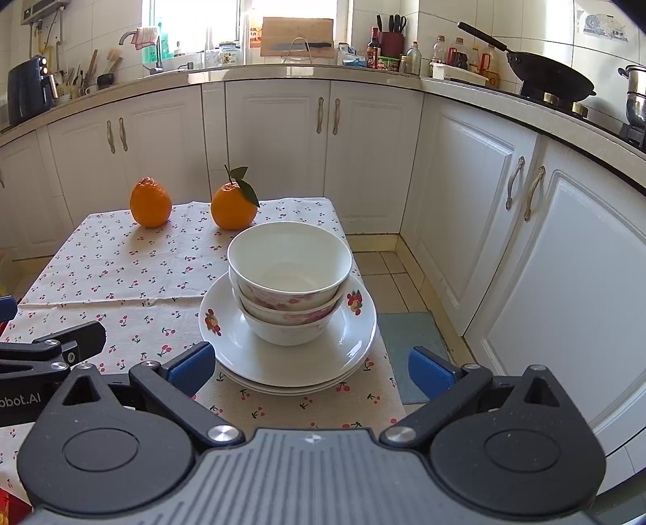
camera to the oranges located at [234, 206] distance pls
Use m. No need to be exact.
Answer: 0.48 m
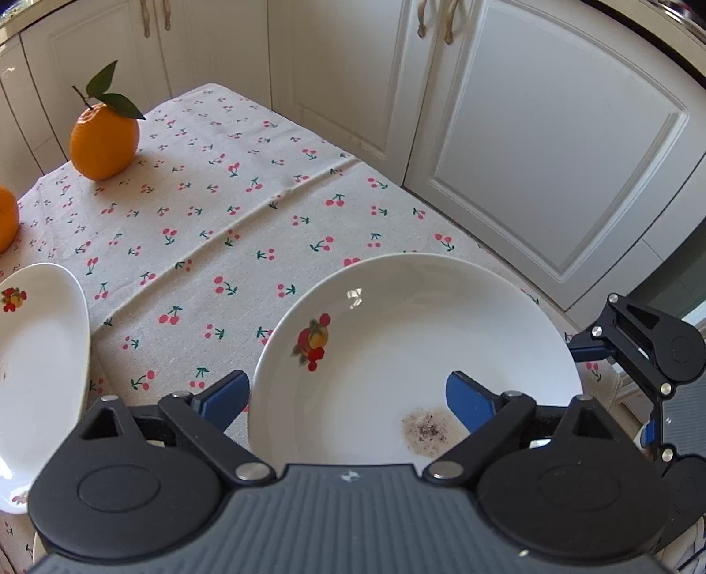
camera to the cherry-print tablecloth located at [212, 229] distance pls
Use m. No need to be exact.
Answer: 0.23 m
